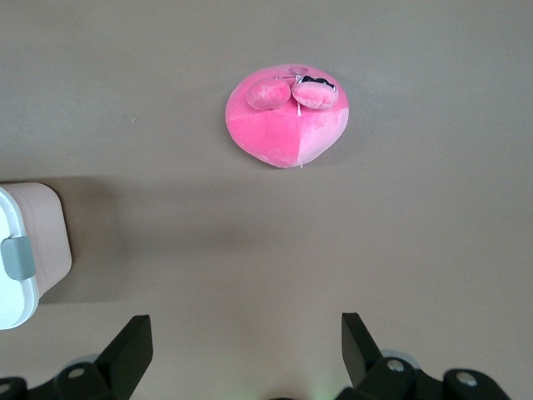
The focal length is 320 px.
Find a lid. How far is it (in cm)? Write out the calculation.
Location: (19, 293)
Edge pixels: (19, 209), (19, 324)
Span in pixels = 324 − 209 = 115 px
Real span ≈ 18.2 cm
Distance from the camera = focal length × real span ÷ span in pixels = 320 × 18.2 ÷ 115 = 50.6 cm
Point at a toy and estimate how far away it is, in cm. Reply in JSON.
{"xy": [287, 110], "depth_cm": 41.9}
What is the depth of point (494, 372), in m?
0.657
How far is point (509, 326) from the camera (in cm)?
63.3
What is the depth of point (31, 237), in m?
0.502
